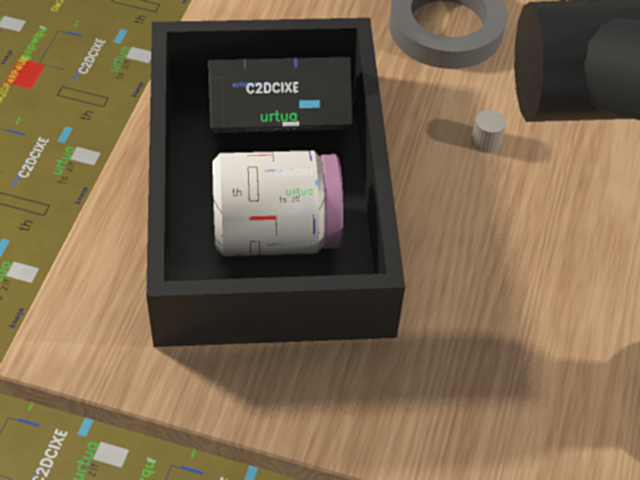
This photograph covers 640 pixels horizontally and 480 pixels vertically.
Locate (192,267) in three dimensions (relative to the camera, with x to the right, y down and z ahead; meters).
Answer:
(-0.109, 0.023, 1.041)

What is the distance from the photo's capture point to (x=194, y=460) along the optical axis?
1961 millimetres

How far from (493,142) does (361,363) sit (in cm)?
26.1

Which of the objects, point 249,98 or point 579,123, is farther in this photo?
point 579,123

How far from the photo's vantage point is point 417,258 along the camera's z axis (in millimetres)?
1059

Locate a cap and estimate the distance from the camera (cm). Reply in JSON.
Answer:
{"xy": [488, 131], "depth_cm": 111.1}

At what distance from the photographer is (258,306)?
958 millimetres

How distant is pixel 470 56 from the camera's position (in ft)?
3.89

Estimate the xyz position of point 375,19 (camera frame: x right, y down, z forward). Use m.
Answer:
(0.056, -0.222, 1.233)

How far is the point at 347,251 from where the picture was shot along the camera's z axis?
105.7cm

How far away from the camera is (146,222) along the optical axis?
1072mm

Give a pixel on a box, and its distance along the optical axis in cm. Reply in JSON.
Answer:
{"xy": [280, 94], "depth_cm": 105.7}

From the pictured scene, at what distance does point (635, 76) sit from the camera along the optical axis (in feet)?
2.73

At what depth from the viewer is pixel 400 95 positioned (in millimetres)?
1173

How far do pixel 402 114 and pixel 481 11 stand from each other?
0.517ft

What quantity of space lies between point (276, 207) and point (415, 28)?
30.1cm

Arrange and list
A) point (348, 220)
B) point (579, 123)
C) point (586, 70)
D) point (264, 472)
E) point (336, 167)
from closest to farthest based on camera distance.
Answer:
point (586, 70), point (336, 167), point (348, 220), point (579, 123), point (264, 472)

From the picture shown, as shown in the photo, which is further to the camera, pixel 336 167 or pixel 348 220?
pixel 348 220

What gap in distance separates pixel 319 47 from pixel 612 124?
288 mm
